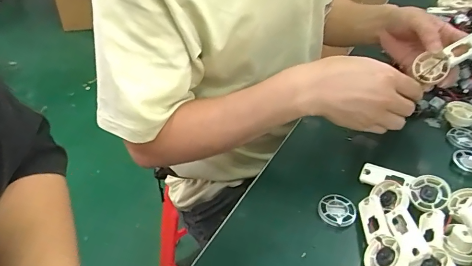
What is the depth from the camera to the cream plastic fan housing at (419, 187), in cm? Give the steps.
Edges: (363, 165), (448, 201)
True size across the view ≈ 10.4 cm
Apparent size = sqrt((448 - 363)^2 + (201 - 165)^2) = 92 px
Focal length ≈ 380 px
Distance = focal length * true size / apparent size = 380 * 10.4 / 92 = 43.0 cm
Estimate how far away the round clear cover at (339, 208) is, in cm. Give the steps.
Edges: (317, 210), (356, 210)
True size across the view ≈ 4.3 cm
Apparent size = 356 - 317 = 39 px
Distance = focal length * true size / apparent size = 380 * 4.3 / 39 = 41.9 cm
